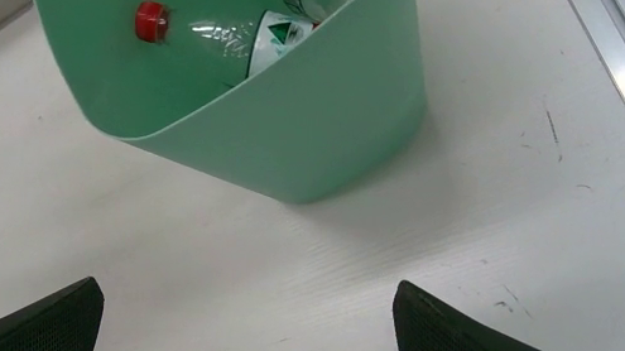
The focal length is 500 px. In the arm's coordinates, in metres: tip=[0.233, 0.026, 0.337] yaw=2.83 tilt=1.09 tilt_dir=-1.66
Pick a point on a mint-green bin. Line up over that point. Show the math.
Mint-green bin: at (337, 106)
Spot straight below the gripper: (403, 304)
Gap right in the picture ≈ -0.010 m
Gap up in the picture ≈ 0.120 m
Picture right, in the arm's axes = (cos(yaw), sin(yaw)) = (cos(2.83), sin(2.83)) = (-0.952, 0.307)
Picture up, in the arm's axes = (-sin(yaw), cos(yaw)) = (-0.307, -0.952)
Move = gap right × picture right + gap up × picture up = -0.010 × (-0.952, 0.307) + 0.120 × (-0.307, -0.952) = (-0.027, -0.117) m
Goal = tip + move = (0.233, 0.026) + (-0.027, -0.117) = (0.206, -0.091) m
Distance to move = √((-0.027)² + (-0.117)²) = 0.120 m
Already lined up (within 0.02 m)? 0.120 ≥ 0.02, so no
